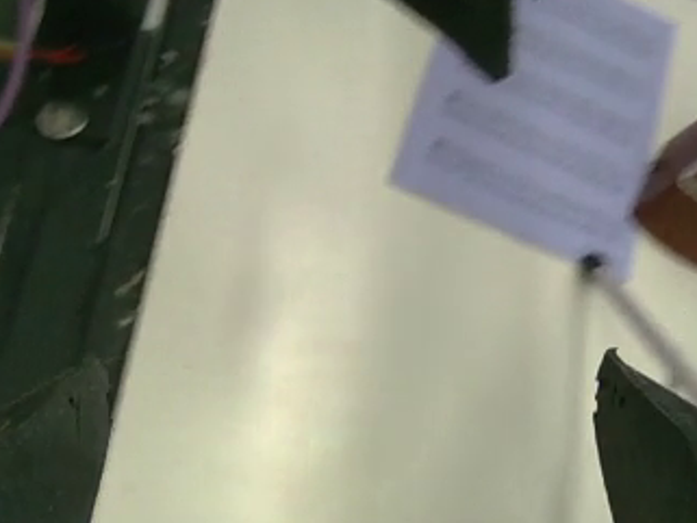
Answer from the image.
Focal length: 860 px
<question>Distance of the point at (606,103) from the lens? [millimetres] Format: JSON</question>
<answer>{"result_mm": 743}</answer>
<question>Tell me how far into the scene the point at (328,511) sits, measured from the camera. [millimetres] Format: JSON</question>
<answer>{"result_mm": 550}</answer>
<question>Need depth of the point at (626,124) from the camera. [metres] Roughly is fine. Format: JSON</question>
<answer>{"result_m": 0.74}</answer>
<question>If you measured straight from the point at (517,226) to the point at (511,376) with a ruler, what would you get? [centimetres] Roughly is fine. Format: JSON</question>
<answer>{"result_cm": 12}</answer>
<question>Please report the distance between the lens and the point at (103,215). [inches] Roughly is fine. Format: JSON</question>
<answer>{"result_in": 23}</answer>
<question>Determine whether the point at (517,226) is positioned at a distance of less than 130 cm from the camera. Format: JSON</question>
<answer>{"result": true}</answer>
